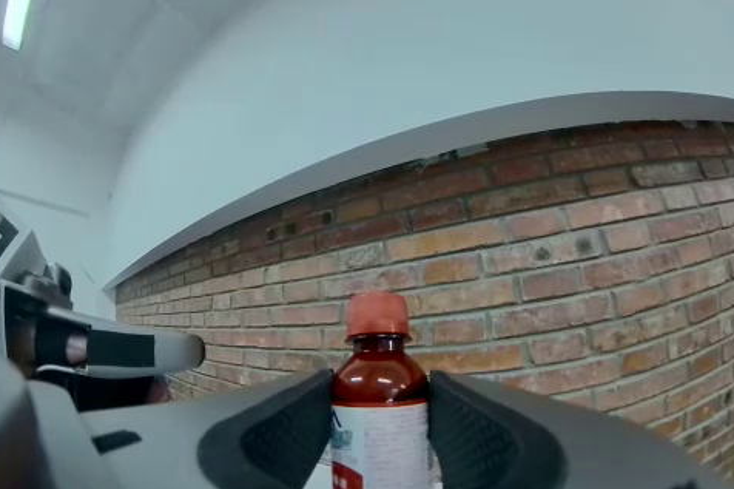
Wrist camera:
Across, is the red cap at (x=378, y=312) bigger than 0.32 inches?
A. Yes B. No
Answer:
A.
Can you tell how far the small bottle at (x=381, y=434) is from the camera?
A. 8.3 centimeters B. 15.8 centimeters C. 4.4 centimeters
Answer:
A.
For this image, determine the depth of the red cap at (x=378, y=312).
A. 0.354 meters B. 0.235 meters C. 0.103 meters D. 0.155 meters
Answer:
C.
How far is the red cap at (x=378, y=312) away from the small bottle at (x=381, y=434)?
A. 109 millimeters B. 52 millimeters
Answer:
B.
